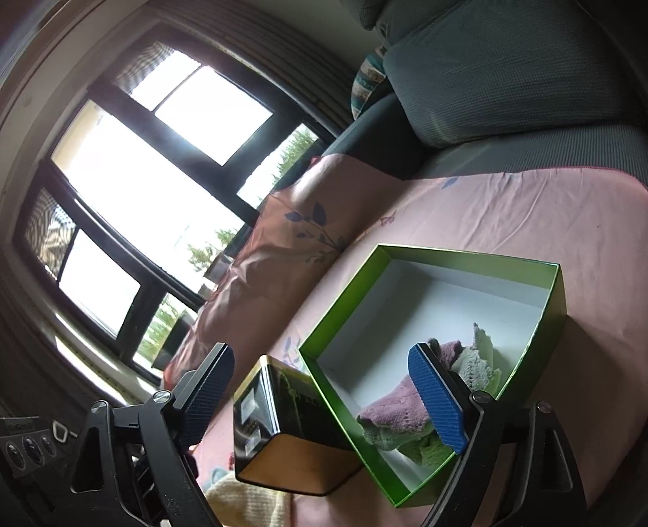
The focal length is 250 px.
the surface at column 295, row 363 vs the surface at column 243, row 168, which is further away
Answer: The surface at column 243, row 168
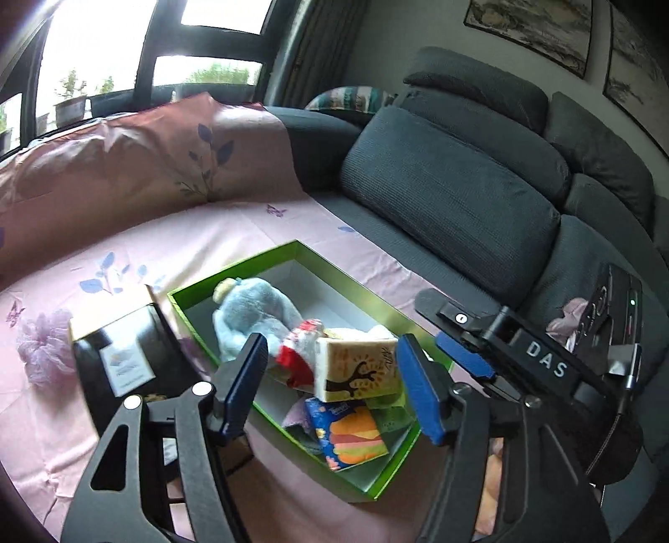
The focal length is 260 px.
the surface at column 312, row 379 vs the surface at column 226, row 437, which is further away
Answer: The surface at column 312, row 379
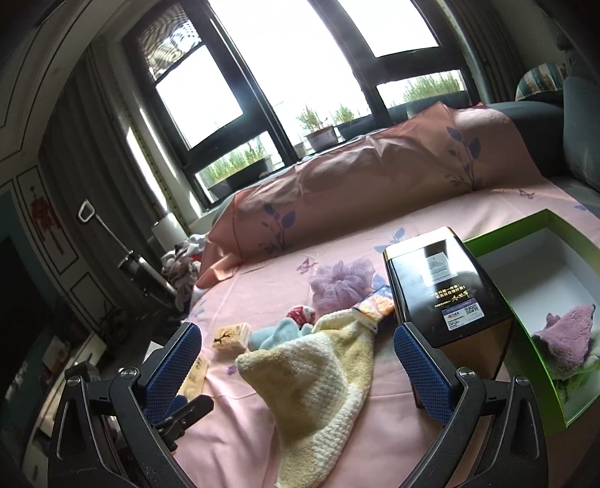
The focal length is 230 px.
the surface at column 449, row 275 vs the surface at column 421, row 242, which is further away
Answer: The surface at column 421, row 242
